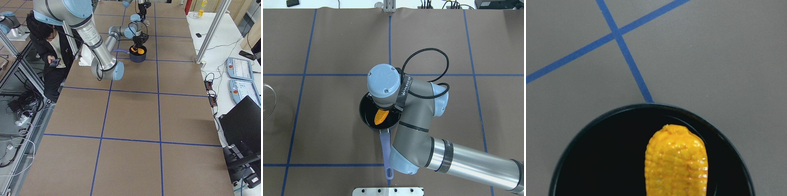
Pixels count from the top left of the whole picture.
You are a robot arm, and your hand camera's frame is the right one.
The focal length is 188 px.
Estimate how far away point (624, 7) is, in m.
0.26
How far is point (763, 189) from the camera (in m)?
0.23
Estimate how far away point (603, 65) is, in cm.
25.4
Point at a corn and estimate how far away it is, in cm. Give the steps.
Position in the image: (676, 163)
Endpoints: (644, 160), (707, 160)
Size in pixels = 707 - 644 = 63 px
Real size ~ 5.4 cm
Depth = focal length * real size / size in pixels = 188 * 5.4 / 63 = 16.1 cm
